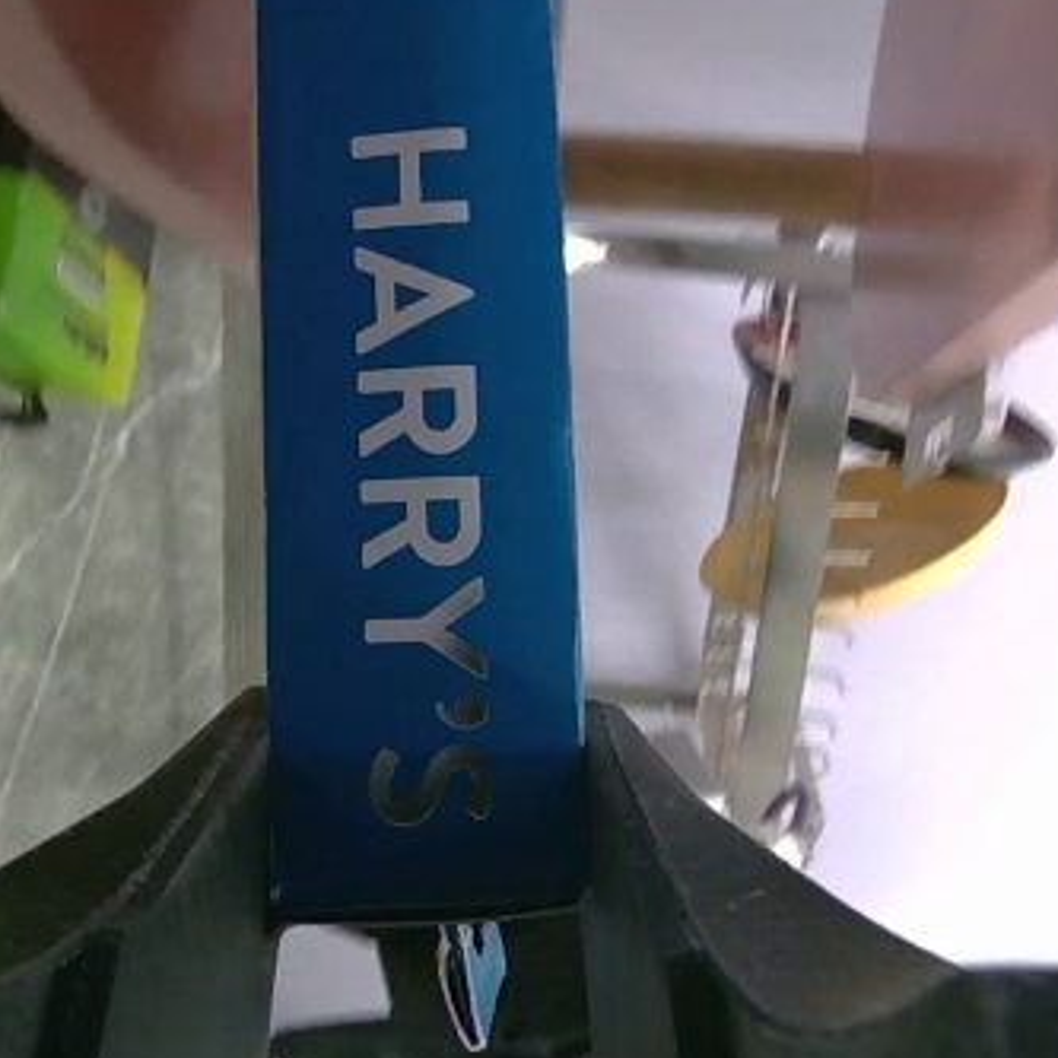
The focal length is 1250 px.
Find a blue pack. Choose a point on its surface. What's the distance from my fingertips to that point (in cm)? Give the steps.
Where the fingertips would meet: at (441, 724), depth ≈ 14.9 cm
Blue pack: at (414, 220), depth ≈ 13.1 cm
Forward = object depth - fingertip depth = 13.1 - 14.9 = -1.8 cm
Right of the fingertips ≈ -0.2 cm
Down from the fingertips ≈ -5.5 cm
Distance = √(forward² + right² + down²) = √((-1.8)² + (-0.2)² + (-5.5)²) = 5.8 cm
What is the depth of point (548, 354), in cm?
12.9
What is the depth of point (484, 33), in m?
0.133
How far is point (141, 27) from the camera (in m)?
0.197
